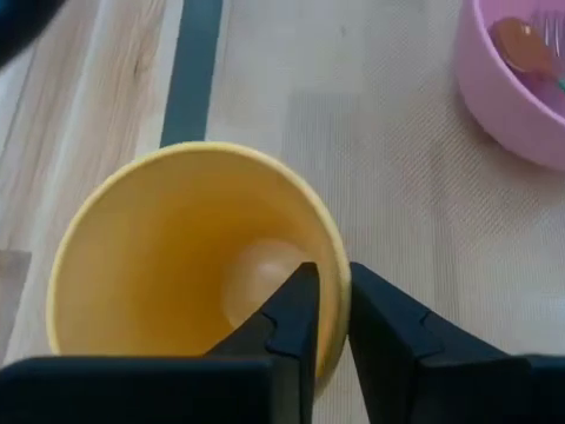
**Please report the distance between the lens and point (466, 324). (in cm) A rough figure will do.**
About 20 cm.

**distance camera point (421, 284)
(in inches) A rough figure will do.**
About 8 in.

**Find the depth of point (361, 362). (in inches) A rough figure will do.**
About 3 in.

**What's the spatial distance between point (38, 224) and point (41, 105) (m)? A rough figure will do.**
About 0.08 m.

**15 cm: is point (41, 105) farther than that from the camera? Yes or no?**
Yes.

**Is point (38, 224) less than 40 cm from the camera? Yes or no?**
Yes.

